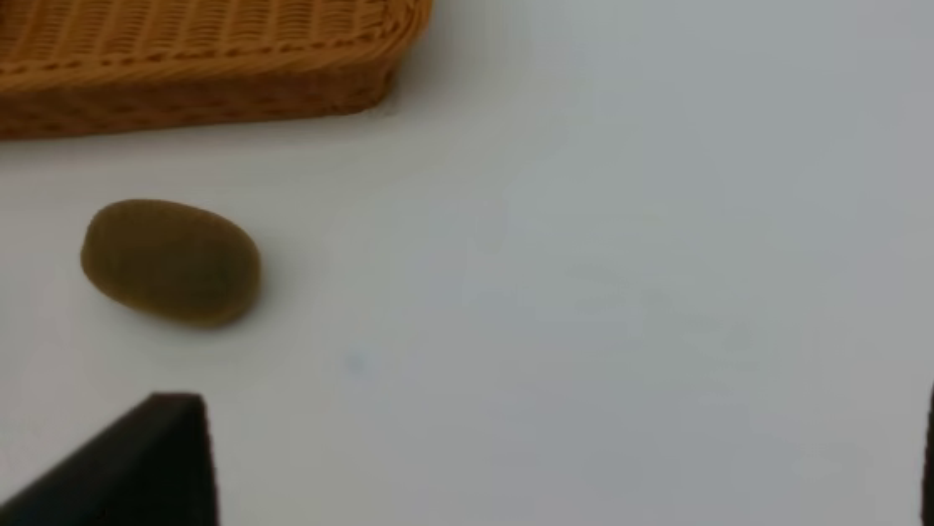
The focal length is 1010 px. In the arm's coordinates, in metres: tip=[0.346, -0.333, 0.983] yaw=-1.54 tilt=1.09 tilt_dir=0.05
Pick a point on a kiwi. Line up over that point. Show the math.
Kiwi: at (179, 263)
Where the gripper would land: below the image
Offset right in the image ≈ -0.165 m
Offset up in the image ≈ 0.198 m
Image right, in the arm's axes = (cos(yaw), sin(yaw)) = (cos(-1.54), sin(-1.54)) = (0.031, -1.000)
Image up, in the arm's axes = (-sin(yaw), cos(yaw)) = (1.000, 0.031)
Move = offset right × image right + offset up × image up = -0.165 × (0.031, -1.000) + 0.198 × (1.000, 0.031) = (0.193, 0.171) m
Target = tip + move = (0.346, -0.333) + (0.193, 0.171) = (0.539, -0.162) m
Distance to move = √(0.193² + 0.171²) = 0.258 m
Lined up already (within 0.02 m)? 0.258 ≥ 0.02, so no
